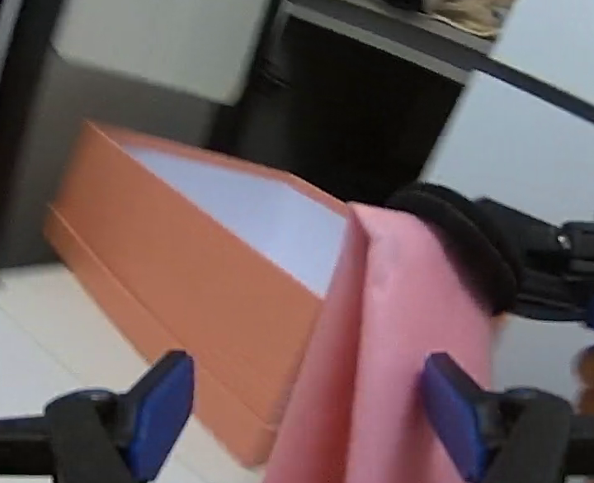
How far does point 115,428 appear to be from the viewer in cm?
10.5

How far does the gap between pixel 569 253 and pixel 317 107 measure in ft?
2.925

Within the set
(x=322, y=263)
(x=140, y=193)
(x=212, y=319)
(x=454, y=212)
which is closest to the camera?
(x=454, y=212)

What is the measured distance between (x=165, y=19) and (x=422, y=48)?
1.226 feet

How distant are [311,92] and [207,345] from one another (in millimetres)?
710

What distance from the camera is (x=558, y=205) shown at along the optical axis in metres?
0.645

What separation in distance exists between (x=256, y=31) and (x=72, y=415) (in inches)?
25.11

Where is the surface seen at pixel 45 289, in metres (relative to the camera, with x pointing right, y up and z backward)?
(-0.209, -0.041, -0.477)

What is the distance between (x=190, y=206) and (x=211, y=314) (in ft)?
0.264

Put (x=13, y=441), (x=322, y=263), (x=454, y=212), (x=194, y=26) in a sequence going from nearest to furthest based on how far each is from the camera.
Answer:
1. (x=13, y=441)
2. (x=454, y=212)
3. (x=194, y=26)
4. (x=322, y=263)

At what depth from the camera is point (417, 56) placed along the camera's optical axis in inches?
30.44

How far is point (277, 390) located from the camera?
35.9 centimetres

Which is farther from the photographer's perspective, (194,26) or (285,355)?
(194,26)

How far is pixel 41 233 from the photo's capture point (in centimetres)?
61.8

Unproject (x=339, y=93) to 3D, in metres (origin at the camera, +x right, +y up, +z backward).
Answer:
(0.075, 0.264, -1.065)

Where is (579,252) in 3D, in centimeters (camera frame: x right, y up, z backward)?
(9.7, -0.4, -19.4)

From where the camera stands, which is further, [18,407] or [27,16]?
[27,16]

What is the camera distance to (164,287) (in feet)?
1.434

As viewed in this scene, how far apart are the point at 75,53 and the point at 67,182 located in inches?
5.60

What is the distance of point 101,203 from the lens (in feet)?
1.673

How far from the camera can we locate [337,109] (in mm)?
1084

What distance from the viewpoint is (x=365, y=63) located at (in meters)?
1.050

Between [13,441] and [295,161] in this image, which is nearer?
[13,441]
